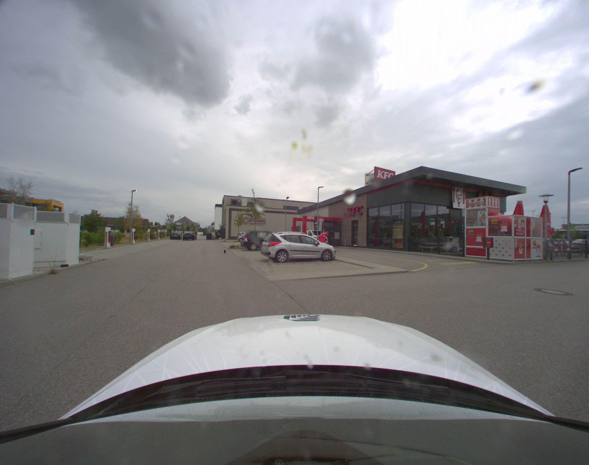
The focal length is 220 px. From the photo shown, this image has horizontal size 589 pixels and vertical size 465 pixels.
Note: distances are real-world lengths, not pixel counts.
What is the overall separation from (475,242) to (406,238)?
494 cm

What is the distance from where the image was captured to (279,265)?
968cm

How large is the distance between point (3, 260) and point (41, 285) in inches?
61.6

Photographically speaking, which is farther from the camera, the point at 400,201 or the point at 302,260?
the point at 400,201

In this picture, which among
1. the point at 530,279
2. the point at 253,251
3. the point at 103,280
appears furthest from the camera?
the point at 253,251

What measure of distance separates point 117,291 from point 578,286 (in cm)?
1322

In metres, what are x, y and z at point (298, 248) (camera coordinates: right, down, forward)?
(0.02, 0.87, 11.17)

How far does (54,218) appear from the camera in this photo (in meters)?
9.05

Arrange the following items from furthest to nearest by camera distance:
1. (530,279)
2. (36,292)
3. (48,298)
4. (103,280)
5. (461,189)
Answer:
1. (461,189)
2. (530,279)
3. (103,280)
4. (36,292)
5. (48,298)

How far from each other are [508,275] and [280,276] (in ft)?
28.8

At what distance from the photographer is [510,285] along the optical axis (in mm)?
6739

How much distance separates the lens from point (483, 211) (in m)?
13.8

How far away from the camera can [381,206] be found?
20977mm

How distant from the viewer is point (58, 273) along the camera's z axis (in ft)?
27.0

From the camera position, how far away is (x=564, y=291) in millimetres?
6216

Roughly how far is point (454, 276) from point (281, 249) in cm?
722

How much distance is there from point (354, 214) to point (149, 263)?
19486 millimetres

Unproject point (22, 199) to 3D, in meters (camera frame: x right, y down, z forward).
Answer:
(-45.26, -5.20, 36.08)

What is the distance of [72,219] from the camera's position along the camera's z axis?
31.4 ft

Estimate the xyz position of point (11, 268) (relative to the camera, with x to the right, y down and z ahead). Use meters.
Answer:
(-8.64, 1.10, 6.62)

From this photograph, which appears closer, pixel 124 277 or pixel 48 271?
pixel 124 277

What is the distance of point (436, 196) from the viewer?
1921cm
